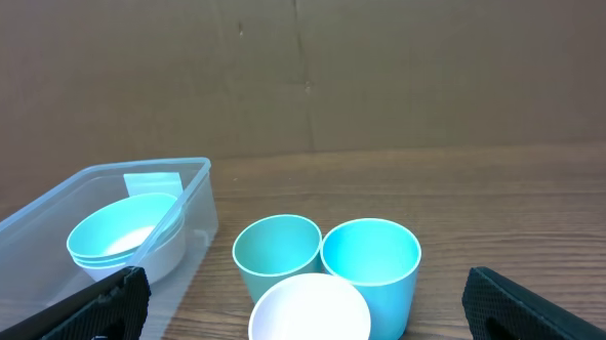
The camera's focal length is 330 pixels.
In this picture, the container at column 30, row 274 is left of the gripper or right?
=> left
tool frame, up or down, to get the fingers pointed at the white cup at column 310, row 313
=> down
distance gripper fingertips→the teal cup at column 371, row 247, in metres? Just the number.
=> 0.213
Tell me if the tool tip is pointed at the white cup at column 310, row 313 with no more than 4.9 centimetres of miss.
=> Nope.
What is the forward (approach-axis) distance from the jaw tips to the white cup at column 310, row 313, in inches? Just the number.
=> 3.5
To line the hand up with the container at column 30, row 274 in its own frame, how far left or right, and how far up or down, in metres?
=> left 0.291 and down 0.182
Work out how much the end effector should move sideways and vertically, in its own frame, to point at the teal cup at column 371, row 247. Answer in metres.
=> right 0.061 and down 0.118
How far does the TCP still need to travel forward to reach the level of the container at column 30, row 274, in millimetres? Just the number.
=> 197
